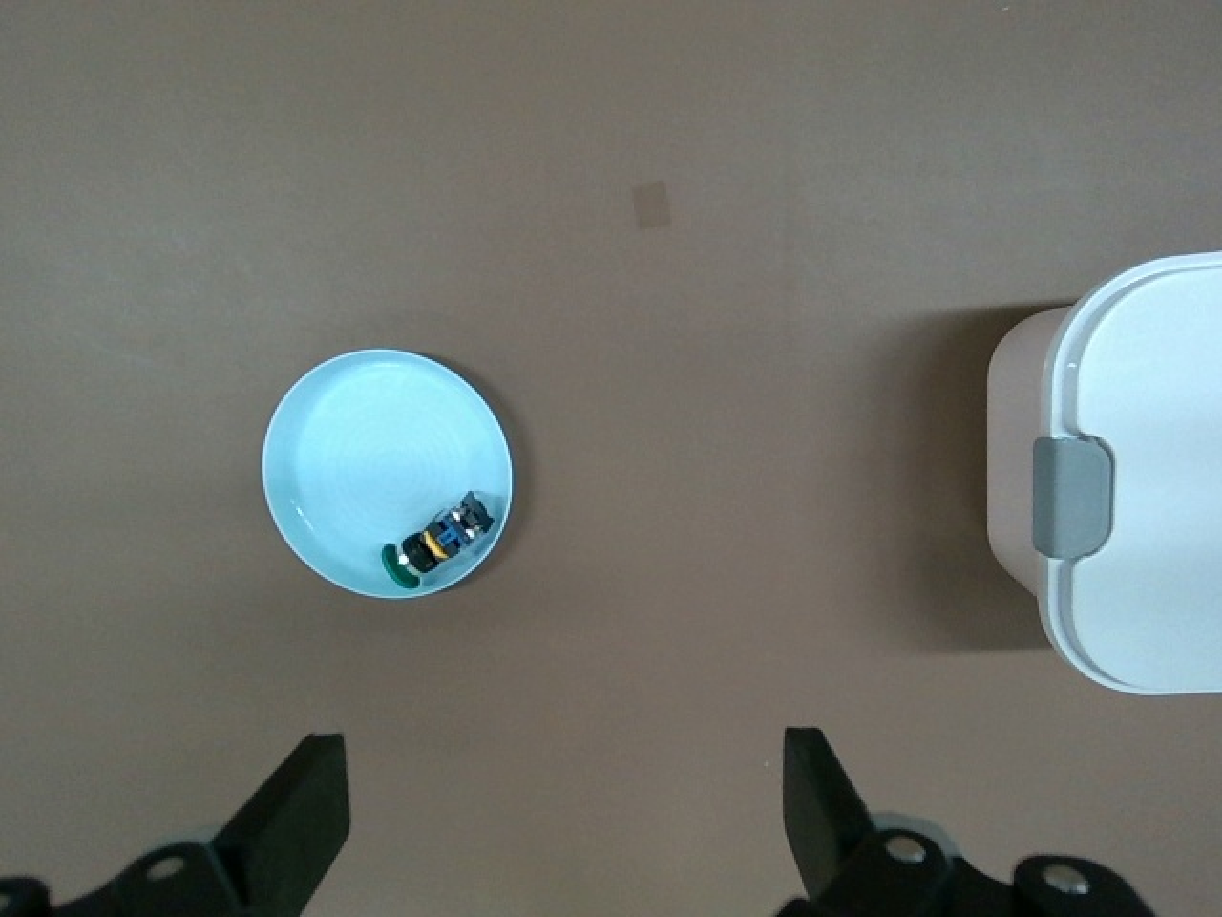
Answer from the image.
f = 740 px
Edge to edge, the light blue plate spans 18.5 centimeters.
The z-distance from the camera to the light blue plate is 55.0 centimeters.
